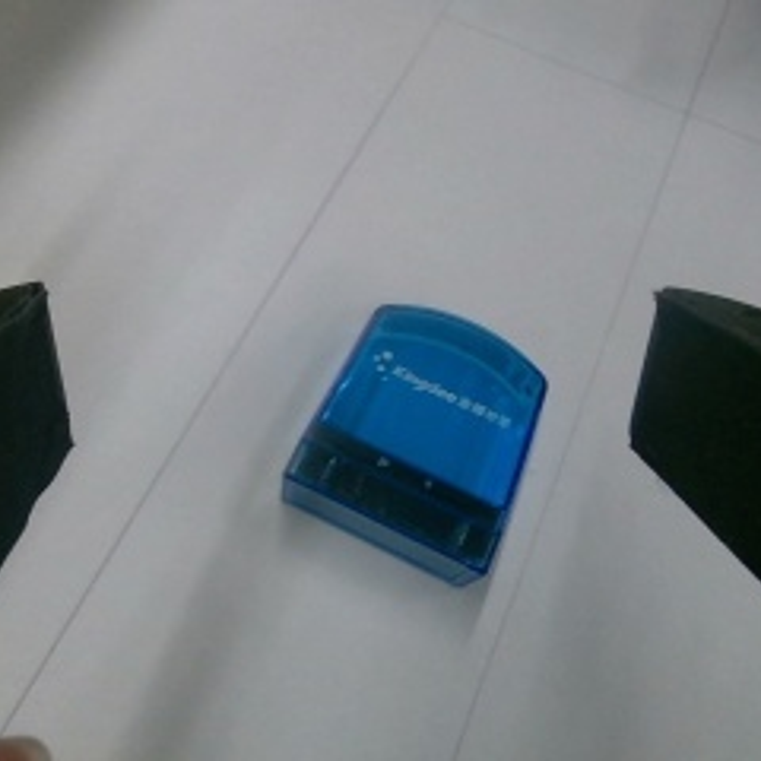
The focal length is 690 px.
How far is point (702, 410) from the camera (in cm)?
8.7
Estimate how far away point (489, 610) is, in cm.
16.5
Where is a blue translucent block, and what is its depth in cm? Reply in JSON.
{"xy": [410, 458], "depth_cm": 15.8}
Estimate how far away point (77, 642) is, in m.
0.158
